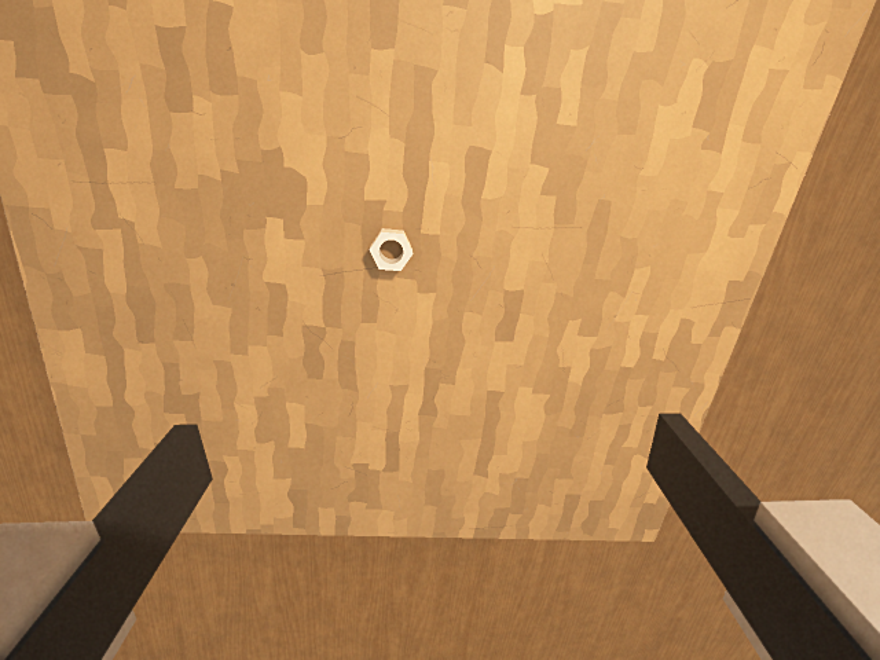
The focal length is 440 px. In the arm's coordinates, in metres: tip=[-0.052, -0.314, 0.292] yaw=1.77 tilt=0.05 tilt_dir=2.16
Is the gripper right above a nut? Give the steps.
Nut: pixel (385, 261)
Going straight down, the gripper lands at: (412, 245)
Offset right in the picture ≈ -0.019 m
Offset up in the picture ≈ -0.008 m
Picture right, in the arm's axes = (cos(yaw), sin(yaw)) = (cos(1.77), sin(1.77)) = (-0.198, 0.980)
Picture up, in the arm's axes = (-sin(yaw), cos(yaw)) = (-0.980, -0.198)
Move = offset right × picture right + offset up × picture up = -0.019 × (-0.198, 0.980) + (-0.008) × (-0.980, -0.198) = (0.012, -0.017) m
Goal = tip + move = (-0.052, -0.314) + (0.012, -0.017) = (-0.040, -0.331) m
Distance to move = √(0.012² + (-0.017)²) = 0.021 m
Lined up (within 0.02 m)? 0.021 ≥ 0.02, so no
